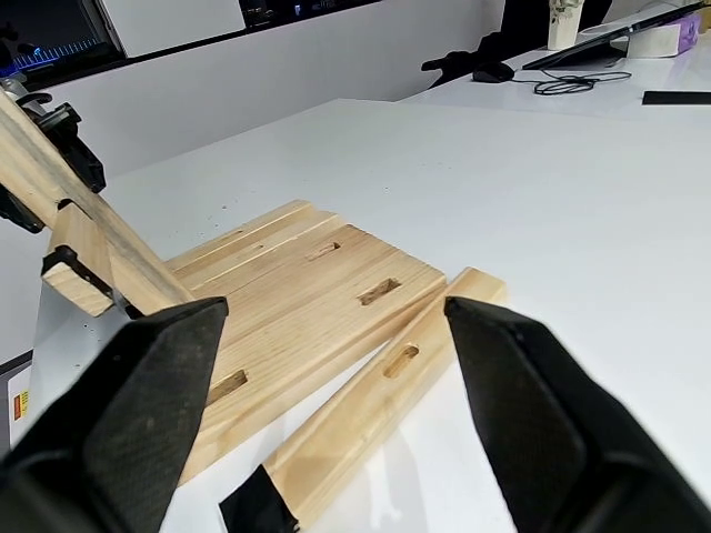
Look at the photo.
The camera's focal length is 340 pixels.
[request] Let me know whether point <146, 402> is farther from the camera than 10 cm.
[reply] no
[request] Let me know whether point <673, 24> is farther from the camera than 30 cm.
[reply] yes
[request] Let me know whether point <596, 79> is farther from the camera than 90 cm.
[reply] no
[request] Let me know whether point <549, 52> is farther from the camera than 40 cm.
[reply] yes
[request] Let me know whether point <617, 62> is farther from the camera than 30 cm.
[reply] yes
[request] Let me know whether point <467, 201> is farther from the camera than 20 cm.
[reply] yes
